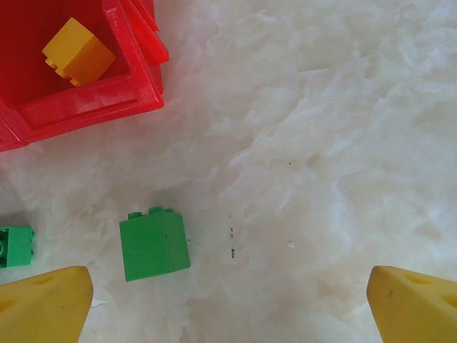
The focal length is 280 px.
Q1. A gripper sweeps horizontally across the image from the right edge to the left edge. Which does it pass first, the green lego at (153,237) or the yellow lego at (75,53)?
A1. The green lego

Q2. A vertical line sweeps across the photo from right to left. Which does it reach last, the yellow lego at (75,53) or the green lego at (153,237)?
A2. The yellow lego

